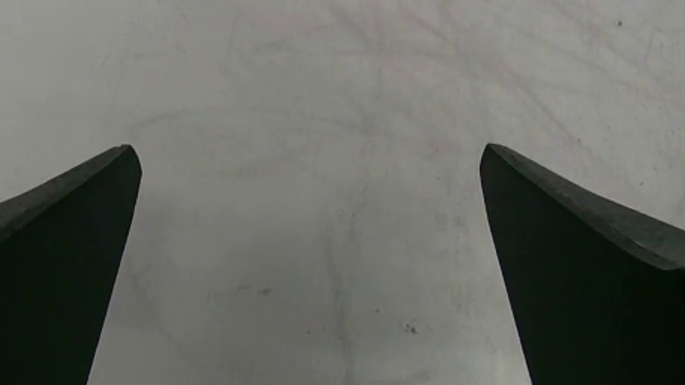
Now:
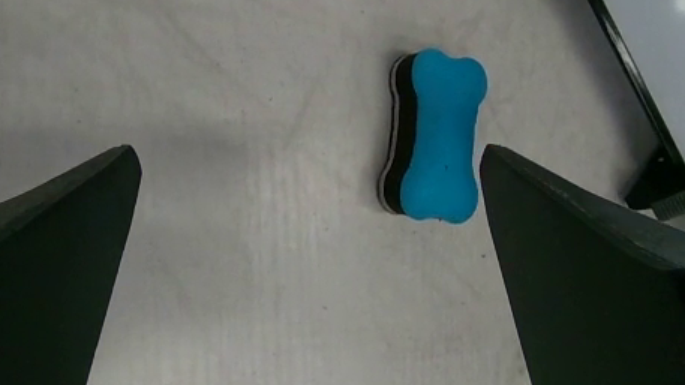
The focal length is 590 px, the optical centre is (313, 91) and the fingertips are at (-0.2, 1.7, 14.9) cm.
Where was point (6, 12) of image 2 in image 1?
[383, 78]
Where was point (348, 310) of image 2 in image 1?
out of view
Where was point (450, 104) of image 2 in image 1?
out of view
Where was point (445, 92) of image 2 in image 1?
out of view
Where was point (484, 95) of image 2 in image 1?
out of view
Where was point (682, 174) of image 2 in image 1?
out of view
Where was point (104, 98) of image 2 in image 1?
[461, 159]
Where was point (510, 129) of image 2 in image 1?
out of view
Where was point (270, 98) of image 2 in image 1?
[641, 182]
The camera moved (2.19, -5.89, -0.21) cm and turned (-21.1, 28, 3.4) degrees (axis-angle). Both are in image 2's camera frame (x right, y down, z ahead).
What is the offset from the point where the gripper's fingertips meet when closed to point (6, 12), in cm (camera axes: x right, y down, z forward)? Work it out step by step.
Same point in image 1: (383, 78)
Lens distortion: small
With the camera's turn undone = (383, 78) rotated by (21.1, -28, -3.4) degrees = (65, -161)
Disparity in y = -161 - 12 = -173 px
Pixels from centre = -161 - 91 = -252 px
Depth = (focal length * move down - pixels from centre * move ahead) / disparity = (590 * (-5.89) - (-252) * (-0.21)) / (-173) = (-3475.1 - 52.92) / (-173) = -3528.02 / (-173) = 20.4 cm
Right of the camera = (x - centre x) * depth / focal length = (6 - 313) * 20.4 / 590 = -10.6 cm
Down from the camera = (y - centre y) * depth / focal length = (12 - 91) * 20.4 / 590 = -2.7 cm
From the fingertips = (right, down, depth) - fingertips = (-10.6, -2.7, 20.4) - (-0.2, 1.7, 14.9) = (-10.4, -4.4, 5.5) cm
If I closed now, would that point be between the fingertips? no
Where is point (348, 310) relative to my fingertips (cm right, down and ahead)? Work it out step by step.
Same point in image 1: out of view, so can't triangulate
Estimated depth ≈ 24.5 cm
Right of the camera = (x - centre x) * depth / focal length = (348 - 313) * 24.5 / 590 = 1.5 cm
Down from the camera = (y - centre y) * depth / focal length = (310 - 91) * 24.5 / 590 = 9.1 cm
From the fingertips = (right, down, depth) - fingertips = (1.5, 9.1, 24.5) - (-0.2, 1.7, 14.9) = (1.7, 7.4, 9.6) cm
If I closed now, would that point be between the fingertips? no
